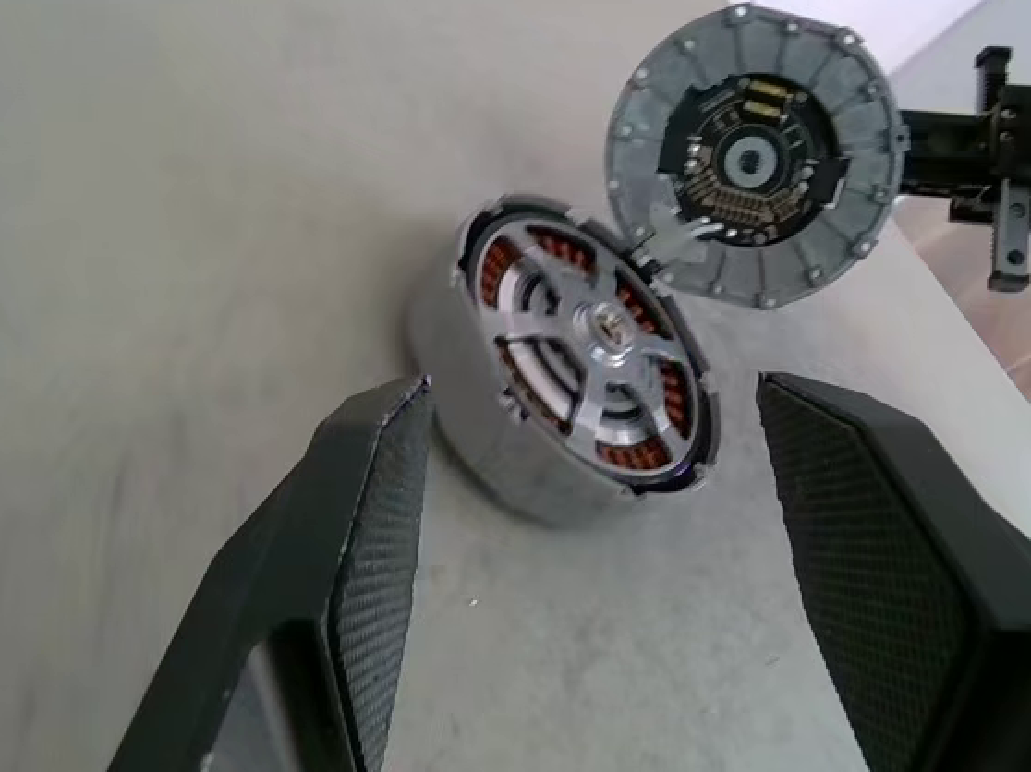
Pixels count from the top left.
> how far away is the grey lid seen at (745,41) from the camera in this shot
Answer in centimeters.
Around 20.4 cm.
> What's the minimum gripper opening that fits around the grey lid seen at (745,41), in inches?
Around 3.3 in.
